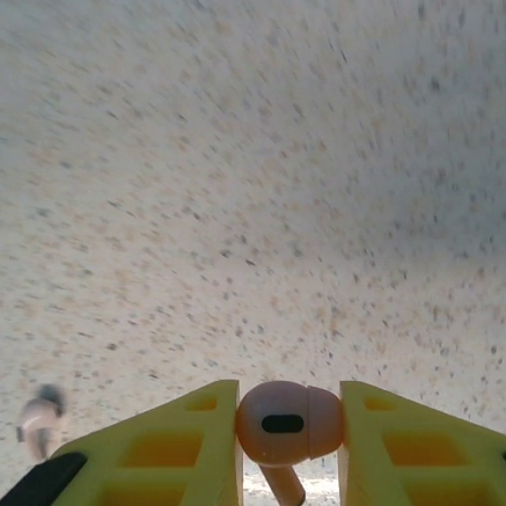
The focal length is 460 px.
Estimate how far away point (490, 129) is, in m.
0.17
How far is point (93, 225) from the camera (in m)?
0.21
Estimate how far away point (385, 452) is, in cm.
6.4
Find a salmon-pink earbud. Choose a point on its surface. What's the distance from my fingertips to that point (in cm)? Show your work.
Where the fingertips would meet: at (290, 405), depth ~ 9.3 cm
Salmon-pink earbud: at (288, 423), depth ~ 8.1 cm
Forward = object depth - fingertip depth = 8.1 - 9.3 = -1.2 cm
Right of the fingertips ~ -0.1 cm
Down from the fingertips ~ -0.1 cm
Distance = sqrt(forward**2 + right**2 + down**2) = sqrt((-1.2)**2 + (-0.1)**2 + (-0.1)**2) = 1.2 cm
